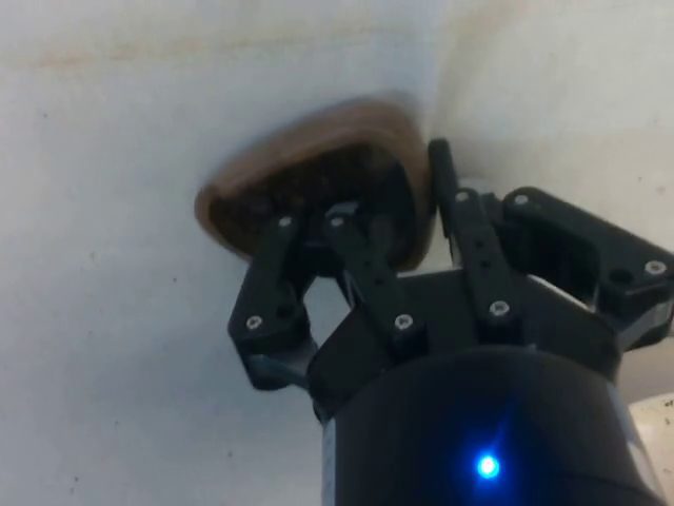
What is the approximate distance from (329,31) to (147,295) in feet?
0.51

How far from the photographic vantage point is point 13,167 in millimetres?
264

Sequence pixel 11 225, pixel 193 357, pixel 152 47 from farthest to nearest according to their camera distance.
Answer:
pixel 193 357, pixel 11 225, pixel 152 47

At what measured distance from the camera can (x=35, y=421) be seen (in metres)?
0.38

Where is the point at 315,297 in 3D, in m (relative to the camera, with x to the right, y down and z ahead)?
(-0.011, 0.016, 0.304)

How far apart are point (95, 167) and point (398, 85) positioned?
127 millimetres

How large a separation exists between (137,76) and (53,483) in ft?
0.98

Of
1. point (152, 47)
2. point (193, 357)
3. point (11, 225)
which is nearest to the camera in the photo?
point (152, 47)

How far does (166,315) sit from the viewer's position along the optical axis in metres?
0.32

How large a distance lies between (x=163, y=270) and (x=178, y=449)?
0.465 ft

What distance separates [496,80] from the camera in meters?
0.23

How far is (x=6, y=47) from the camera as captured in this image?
0.759ft

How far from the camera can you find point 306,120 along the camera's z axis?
0.797 feet

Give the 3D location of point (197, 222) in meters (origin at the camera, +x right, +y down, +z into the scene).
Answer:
(-0.061, -0.018, 0.277)

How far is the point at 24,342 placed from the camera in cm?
33.2

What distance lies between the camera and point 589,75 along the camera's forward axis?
226 mm

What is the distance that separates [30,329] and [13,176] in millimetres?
93

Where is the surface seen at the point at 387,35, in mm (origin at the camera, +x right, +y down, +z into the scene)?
(16, -78, 221)

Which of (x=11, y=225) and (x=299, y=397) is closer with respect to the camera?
(x=11, y=225)

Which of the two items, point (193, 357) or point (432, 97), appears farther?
point (193, 357)

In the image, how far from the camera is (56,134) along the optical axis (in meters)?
0.25

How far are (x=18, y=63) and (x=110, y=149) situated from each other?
1.69 inches

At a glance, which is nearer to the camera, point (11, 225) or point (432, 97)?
point (432, 97)
